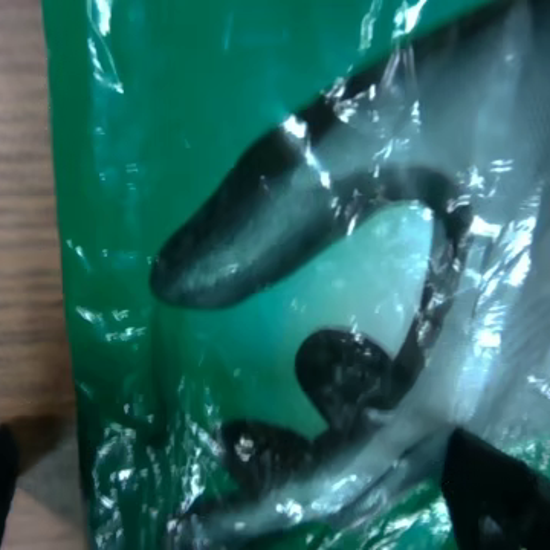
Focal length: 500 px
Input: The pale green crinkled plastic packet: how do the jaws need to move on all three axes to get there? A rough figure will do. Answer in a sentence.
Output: Head 27 mm right, 48 mm up and 7 mm forward.
